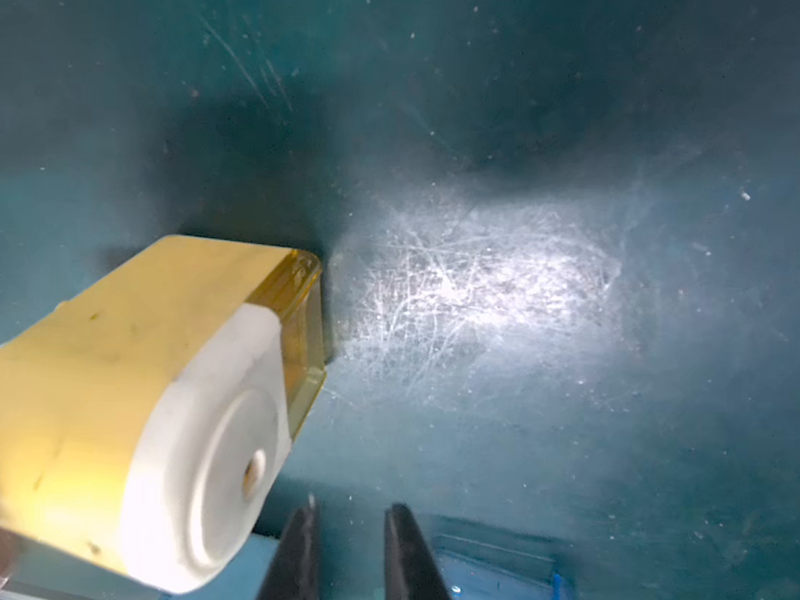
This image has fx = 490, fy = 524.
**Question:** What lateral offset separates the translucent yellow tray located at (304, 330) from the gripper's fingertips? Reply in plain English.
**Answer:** It's 0.9 centimetres left.

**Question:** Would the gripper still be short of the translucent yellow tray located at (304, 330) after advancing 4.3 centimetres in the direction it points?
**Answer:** yes

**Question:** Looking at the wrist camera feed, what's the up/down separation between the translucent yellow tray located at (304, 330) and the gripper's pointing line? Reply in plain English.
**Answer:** 0.7 centimetres up in the tool frame.

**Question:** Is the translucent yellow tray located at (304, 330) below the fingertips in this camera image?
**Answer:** No.

